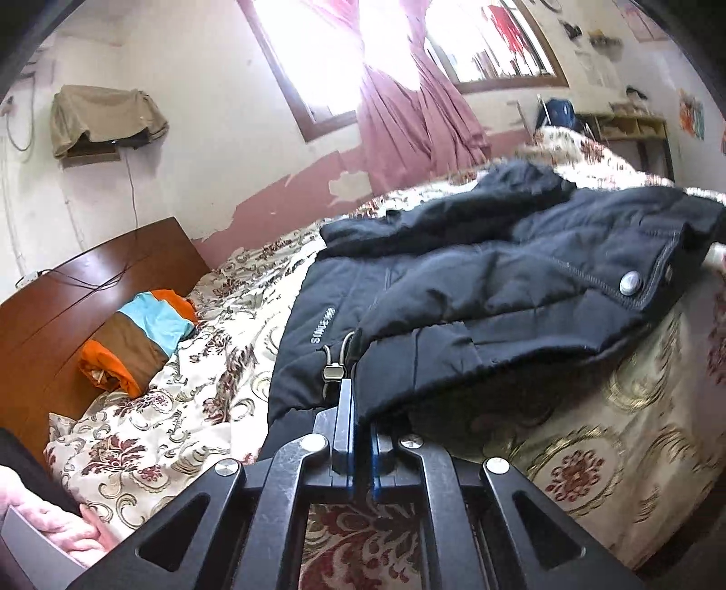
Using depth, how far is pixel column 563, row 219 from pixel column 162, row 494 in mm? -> 570
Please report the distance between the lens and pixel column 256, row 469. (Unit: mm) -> 68
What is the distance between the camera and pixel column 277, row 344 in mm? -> 297
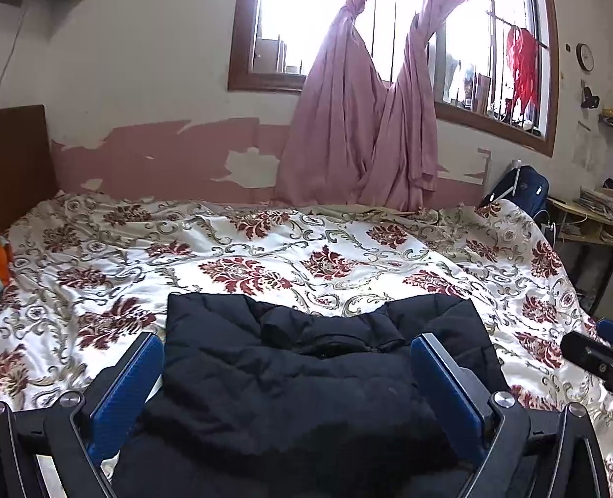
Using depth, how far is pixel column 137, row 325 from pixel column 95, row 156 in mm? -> 1041
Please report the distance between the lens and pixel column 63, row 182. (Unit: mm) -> 1069
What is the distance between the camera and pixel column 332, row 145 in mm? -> 1130
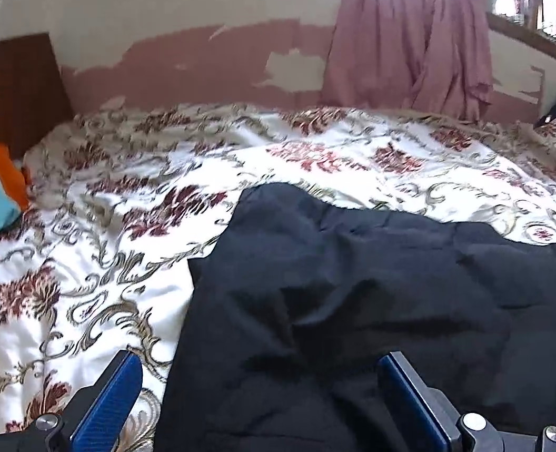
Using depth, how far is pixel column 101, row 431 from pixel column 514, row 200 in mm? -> 634
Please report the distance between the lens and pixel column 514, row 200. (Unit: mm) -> 472
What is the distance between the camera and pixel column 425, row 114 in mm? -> 1066
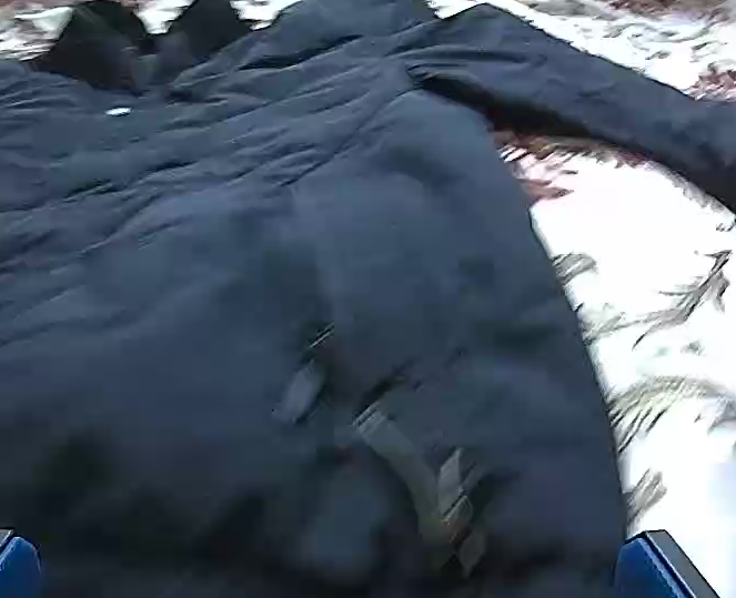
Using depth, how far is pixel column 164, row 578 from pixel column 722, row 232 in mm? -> 348
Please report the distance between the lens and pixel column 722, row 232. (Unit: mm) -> 360
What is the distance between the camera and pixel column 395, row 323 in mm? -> 243
